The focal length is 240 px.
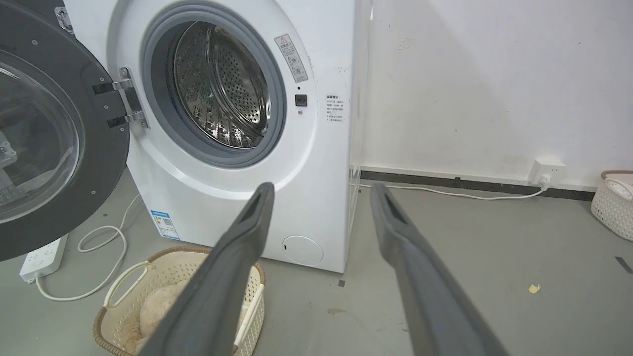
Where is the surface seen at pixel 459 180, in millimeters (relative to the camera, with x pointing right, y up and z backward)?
(586, -20, -977)

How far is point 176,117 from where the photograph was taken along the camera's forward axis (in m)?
0.59

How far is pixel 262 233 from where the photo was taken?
91 mm

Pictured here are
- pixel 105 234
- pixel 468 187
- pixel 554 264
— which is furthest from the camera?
pixel 468 187

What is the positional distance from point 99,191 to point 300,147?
0.46 metres

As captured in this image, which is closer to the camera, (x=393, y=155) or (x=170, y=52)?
(x=170, y=52)

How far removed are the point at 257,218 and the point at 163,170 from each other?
25.64 inches

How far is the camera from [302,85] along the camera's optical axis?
1.450ft

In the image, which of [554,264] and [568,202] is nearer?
[554,264]

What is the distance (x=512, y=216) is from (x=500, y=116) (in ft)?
1.17

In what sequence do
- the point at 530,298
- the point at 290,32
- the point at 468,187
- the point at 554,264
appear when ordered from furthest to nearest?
1. the point at 468,187
2. the point at 554,264
3. the point at 530,298
4. the point at 290,32

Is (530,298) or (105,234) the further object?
(105,234)

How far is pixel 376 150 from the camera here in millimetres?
1015

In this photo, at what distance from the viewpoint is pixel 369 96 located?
90.7cm

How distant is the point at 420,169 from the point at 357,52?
71.8 centimetres

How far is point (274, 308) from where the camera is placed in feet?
1.98

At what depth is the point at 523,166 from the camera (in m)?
0.89

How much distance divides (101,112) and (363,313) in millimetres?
743

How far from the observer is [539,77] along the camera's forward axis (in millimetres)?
748

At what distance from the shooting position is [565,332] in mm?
506

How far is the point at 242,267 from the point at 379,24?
91.7cm

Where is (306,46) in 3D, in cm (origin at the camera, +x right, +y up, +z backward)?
(-1.4, 20.8, -39.0)

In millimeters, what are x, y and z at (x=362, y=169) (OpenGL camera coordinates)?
(210, 24, -1074)
